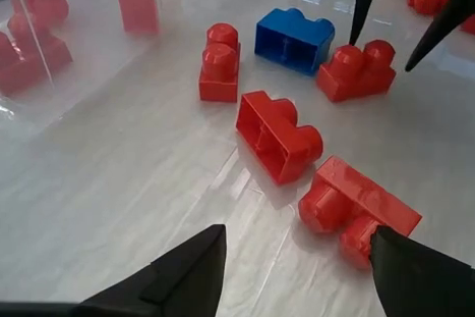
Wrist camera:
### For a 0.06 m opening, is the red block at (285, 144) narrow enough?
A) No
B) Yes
B)

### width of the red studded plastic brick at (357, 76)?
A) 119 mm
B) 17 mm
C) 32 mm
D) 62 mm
D)

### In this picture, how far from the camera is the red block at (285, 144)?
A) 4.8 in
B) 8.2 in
B)

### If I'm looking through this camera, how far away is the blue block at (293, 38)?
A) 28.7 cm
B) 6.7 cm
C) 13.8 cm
A)

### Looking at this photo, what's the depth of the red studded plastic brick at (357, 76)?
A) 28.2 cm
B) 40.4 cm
A)

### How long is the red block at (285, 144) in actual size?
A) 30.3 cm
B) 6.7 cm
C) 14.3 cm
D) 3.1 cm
B)

